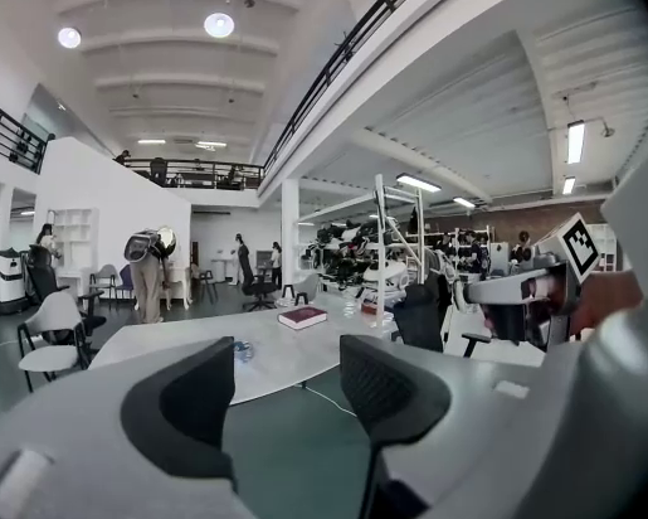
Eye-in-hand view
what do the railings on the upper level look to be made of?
Dark-painted metal
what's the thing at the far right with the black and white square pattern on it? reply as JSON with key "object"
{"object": "fiducial marker"}
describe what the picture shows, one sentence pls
A wide-angle view from a gripper over a light-coloured table in a large, high-ceilinged workspace with office chairs, cluttered shelving, a few people in the background and a railed upper level.
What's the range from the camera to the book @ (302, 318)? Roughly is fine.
1.0 metres.
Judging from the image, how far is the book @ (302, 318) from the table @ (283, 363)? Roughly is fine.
0.4 metres.
